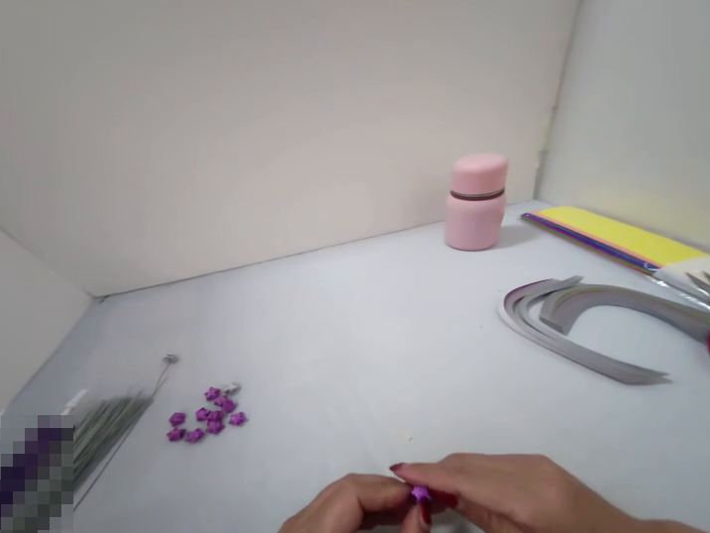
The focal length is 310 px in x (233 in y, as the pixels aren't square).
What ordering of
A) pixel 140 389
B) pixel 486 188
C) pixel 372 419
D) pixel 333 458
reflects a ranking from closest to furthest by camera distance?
pixel 333 458 → pixel 372 419 → pixel 140 389 → pixel 486 188

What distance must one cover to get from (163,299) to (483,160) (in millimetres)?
518

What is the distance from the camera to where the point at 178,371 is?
329mm

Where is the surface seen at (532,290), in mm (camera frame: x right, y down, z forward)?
(205, 38, 366)

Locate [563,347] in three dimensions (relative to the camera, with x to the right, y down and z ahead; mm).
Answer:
(202, 106, 304)

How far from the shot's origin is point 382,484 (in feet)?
0.556

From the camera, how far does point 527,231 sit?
0.520 m

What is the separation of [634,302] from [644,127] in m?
0.328

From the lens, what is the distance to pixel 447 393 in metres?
0.273

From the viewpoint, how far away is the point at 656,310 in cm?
33.4

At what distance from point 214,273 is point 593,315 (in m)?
0.535

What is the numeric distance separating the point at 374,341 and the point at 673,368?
0.265 meters

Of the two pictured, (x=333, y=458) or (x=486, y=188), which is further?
(x=486, y=188)

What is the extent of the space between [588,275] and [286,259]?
0.434 metres

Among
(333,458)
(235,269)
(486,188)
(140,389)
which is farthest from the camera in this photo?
(235,269)

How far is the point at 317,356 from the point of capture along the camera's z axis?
1.070 ft

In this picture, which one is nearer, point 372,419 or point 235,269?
point 372,419

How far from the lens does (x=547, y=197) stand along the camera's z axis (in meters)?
0.583

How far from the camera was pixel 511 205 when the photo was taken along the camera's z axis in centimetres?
60.2

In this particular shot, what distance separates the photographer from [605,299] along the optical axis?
355 millimetres

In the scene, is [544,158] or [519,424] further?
[544,158]

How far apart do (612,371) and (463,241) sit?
10.79 inches

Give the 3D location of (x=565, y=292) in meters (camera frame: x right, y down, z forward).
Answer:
(0.240, 0.041, 0.364)
